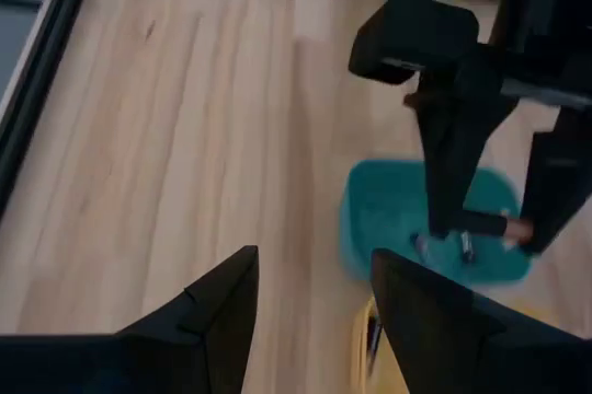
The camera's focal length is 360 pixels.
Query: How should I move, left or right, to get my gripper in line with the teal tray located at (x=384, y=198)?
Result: Right.
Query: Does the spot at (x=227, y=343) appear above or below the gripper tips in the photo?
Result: Below.
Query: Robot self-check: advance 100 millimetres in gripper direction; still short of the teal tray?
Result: Yes.
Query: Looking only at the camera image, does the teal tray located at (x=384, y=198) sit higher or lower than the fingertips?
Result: Higher.
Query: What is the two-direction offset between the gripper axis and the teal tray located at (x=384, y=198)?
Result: 92 millimetres to the right; 64 millimetres down.
